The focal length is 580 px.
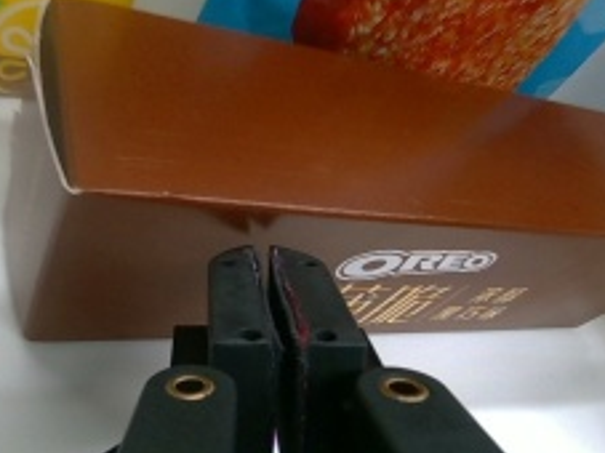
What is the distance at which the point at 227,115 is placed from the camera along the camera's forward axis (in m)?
0.100

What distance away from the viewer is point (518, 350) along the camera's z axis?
19.4 cm

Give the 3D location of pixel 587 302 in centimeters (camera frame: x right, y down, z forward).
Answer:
(8.5, 2.4, 19.1)

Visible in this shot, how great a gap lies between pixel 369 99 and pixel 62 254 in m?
0.069

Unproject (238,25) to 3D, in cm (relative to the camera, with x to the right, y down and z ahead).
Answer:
(-1.7, -5.2, 15.3)

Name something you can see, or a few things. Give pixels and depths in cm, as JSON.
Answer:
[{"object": "yellow drink carton", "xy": [1, 9], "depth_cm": 13.2}, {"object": "brown Oreo box", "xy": [387, 169], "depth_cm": 11.3}]

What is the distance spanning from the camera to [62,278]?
0.095 metres

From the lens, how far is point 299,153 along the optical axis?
103 millimetres

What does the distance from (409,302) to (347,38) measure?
6.6 cm

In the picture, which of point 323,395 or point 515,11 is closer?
point 323,395

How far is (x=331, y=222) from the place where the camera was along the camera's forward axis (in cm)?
10.0

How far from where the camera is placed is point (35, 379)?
0.370 ft

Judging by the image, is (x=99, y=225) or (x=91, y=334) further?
(x=91, y=334)

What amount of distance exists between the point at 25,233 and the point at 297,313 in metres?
0.061

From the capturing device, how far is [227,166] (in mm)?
93

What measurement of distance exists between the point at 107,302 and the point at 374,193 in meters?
0.052

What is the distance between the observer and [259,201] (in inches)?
3.62

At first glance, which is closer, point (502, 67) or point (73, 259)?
point (73, 259)
